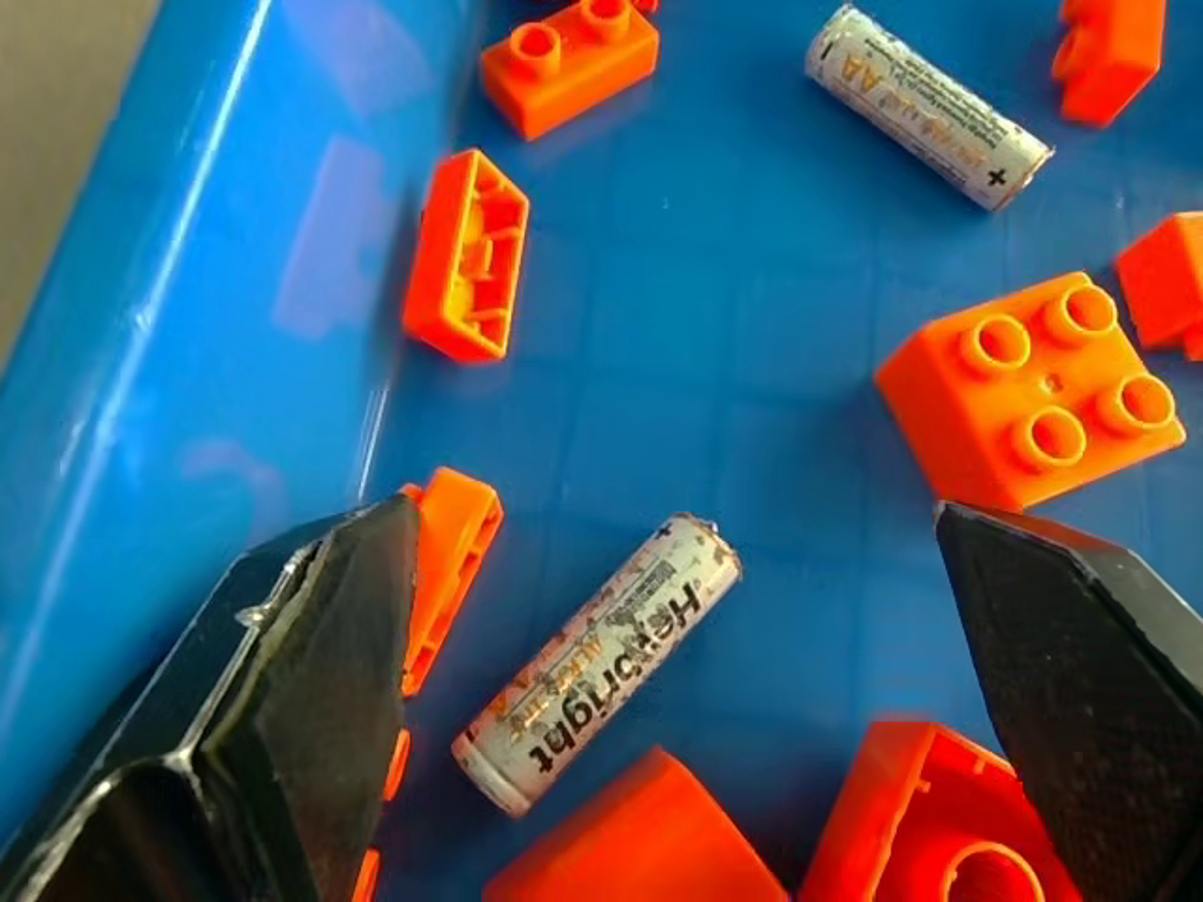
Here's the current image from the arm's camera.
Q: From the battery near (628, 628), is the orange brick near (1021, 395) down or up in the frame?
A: up
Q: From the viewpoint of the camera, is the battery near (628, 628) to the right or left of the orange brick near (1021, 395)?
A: left
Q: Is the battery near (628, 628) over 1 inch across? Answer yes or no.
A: no
